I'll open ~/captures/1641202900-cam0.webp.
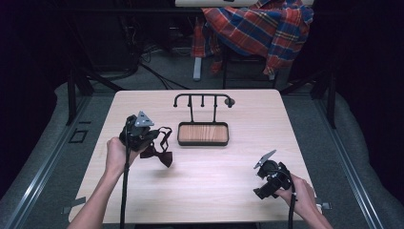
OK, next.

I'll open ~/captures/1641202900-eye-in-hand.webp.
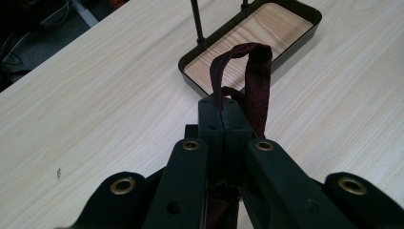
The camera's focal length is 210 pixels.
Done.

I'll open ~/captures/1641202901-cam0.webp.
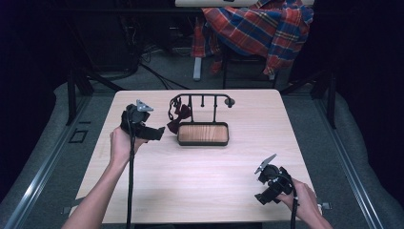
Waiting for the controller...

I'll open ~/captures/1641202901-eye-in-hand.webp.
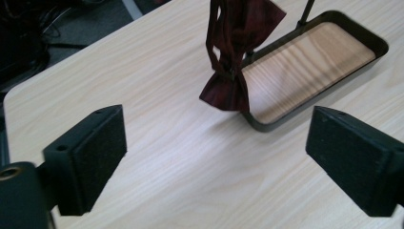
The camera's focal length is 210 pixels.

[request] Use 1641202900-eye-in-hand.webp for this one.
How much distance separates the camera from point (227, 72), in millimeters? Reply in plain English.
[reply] In camera coordinates, point (227, 72) has a depth of 295 millimetres.
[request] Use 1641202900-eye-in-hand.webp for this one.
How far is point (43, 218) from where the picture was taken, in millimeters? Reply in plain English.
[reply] From where the picture was taken, point (43, 218) is about 258 millimetres away.
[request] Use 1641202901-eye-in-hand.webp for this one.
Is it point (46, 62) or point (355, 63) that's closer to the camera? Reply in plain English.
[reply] Point (46, 62) and point (355, 63) differ in depth, and the closer of them is point (355, 63).
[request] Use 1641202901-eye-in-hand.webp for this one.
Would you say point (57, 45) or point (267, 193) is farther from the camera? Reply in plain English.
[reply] Measured from the camera, the farther of point (57, 45) and point (267, 193) is point (57, 45).
